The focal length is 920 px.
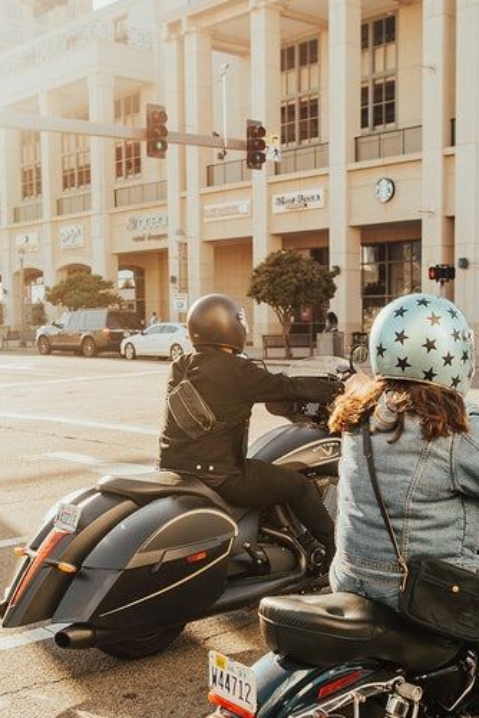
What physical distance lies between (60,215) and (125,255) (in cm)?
514

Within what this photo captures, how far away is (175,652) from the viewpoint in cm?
464

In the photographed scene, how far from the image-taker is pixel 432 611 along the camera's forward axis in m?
2.50

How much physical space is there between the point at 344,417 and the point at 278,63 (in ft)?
127

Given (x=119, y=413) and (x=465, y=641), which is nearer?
(x=465, y=641)

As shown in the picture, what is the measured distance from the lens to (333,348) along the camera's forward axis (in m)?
33.4

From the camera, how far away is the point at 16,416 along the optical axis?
48.7 feet

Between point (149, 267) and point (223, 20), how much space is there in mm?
15462

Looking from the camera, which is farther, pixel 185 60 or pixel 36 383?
pixel 185 60

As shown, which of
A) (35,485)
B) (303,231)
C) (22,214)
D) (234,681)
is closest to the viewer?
(234,681)

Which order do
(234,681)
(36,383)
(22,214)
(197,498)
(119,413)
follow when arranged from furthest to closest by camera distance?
(22,214), (36,383), (119,413), (197,498), (234,681)

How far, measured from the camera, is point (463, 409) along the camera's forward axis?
2606 mm

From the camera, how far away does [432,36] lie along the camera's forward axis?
109 feet

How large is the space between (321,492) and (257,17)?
3694 centimetres

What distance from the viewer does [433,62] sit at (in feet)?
108

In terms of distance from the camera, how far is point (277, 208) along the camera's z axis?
39.0 meters

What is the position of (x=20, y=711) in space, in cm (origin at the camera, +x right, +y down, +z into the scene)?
(-96, 155, 397)

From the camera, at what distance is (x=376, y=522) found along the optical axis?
8.71 feet

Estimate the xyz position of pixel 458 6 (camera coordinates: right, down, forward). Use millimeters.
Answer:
(7603, -12212, 32390)

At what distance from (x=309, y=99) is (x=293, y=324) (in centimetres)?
1023

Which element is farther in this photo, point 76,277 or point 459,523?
point 76,277

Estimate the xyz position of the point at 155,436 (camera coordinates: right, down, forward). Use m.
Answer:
(-1.12, 1.04, 12.21)

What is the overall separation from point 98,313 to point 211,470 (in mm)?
31085
